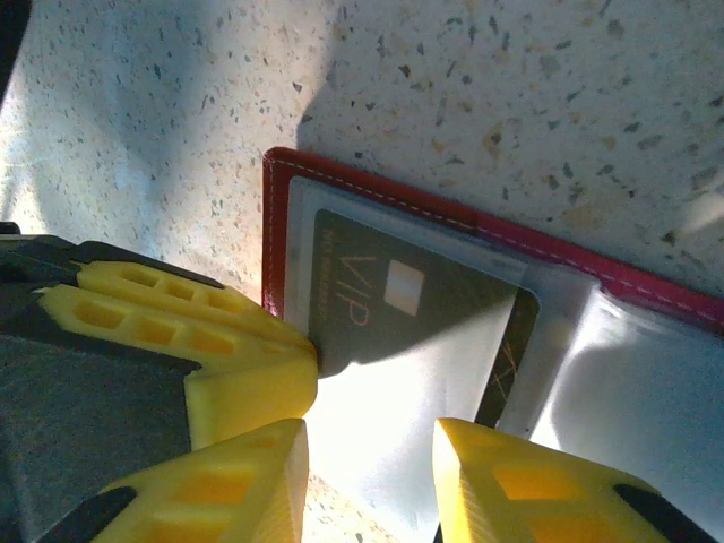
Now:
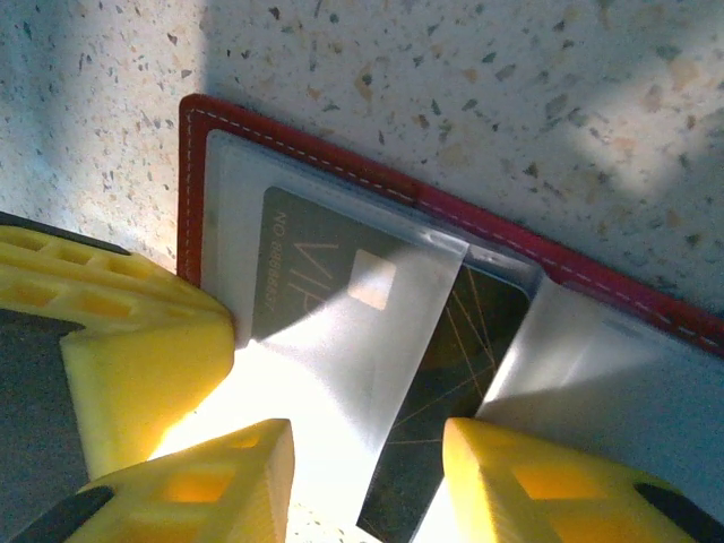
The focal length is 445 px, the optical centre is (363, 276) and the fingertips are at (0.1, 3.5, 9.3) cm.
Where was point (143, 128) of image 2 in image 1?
[257, 164]
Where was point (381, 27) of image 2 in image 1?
[517, 91]
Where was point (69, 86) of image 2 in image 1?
[190, 122]
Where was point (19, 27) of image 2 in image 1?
[150, 69]
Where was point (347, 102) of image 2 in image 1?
[473, 157]
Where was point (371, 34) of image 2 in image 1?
[505, 97]
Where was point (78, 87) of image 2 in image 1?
[198, 124]
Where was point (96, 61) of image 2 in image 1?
[219, 102]
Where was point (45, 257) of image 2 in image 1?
[160, 293]
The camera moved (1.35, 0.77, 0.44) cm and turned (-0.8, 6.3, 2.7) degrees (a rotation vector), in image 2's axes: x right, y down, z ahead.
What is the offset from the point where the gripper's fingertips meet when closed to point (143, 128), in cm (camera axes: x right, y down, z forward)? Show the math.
Same point in image 1: (257, 164)
Lens distortion: small
Without the rotation = (257, 164) rotated by (0.8, -6.3, -2.7) degrees = (198, 160)
Disparity in x = 198 − 143 = 55 px
Pixels from centre = 198 − 363 = -165 px
Depth = (focal length × move right − pixels from centre × move ahead) / disparity = (445 × 1.35 − (-165) × 0.44) / 55 = (600.75 − (-72.6)) / 55 = 673.35 / 55 = 12.2 cm
Right of the camera = (x − centre x) × depth / focal length = (143 − 363) × 12.2 / 445 = -6.0 cm
Down from the camera = (y − centre y) × depth / focal length = (128 − 276) × 12.2 / 445 = -4.1 cm
From the fingertips = (right, down, depth) − fingertips = (-6.0, -4.1, 12.2) − (0.1, 3.5, 9.3) = (-6.1, -7.6, 2.9) cm
Is that point where the fingertips would close? no
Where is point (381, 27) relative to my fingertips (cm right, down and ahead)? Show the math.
Same point in image 1: (517, 91)
Lens distortion: small
Without the rotation = (517, 91) rotated by (0.8, -6.3, -2.7) degrees = (456, 84)
Disparity in x = 456 − 381 = 75 px
Pixels from centre = 456 − 363 = 93 px
Depth = (focal length × move right − pixels from centre × move ahead) / disparity = (445 × 1.35 − 93 × 0.44) / 75 = (600.75 − 40.92) / 75 = 559.83 / 75 = 7.5 cm
Right of the camera = (x − centre x) × depth / focal length = (381 − 363) × 7.5 / 445 = 0.3 cm
Down from the camera = (y − centre y) × depth / focal length = (27 − 276) × 7.5 / 445 = -4.2 cm
From the fingertips = (right, down, depth) − fingertips = (0.3, -4.2, 7.5) − (0.1, 3.5, 9.3) = (0.2, -7.7, -1.8) cm
Is that point where the fingertips would close? no
